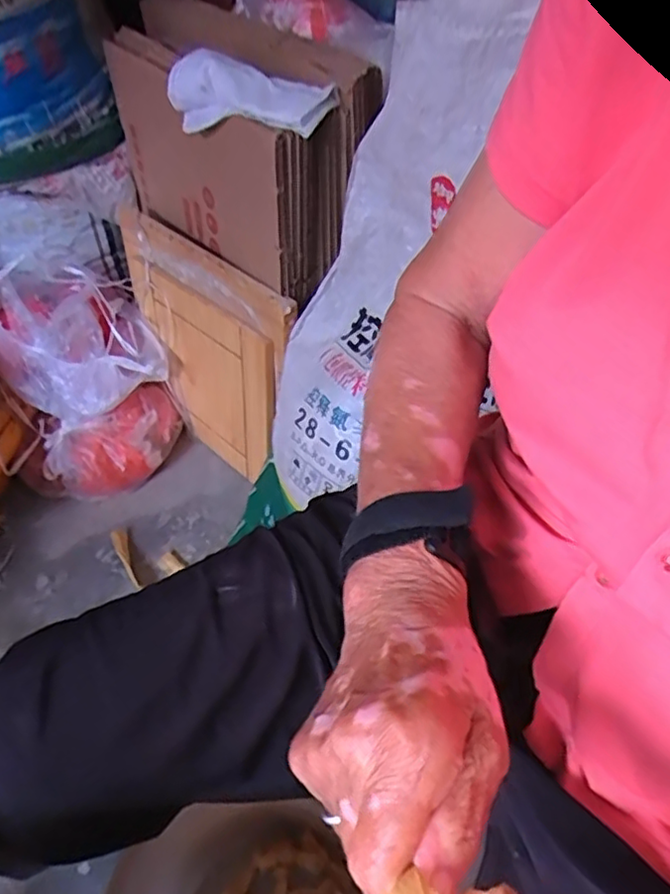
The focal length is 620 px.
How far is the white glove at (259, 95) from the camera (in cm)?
72.5
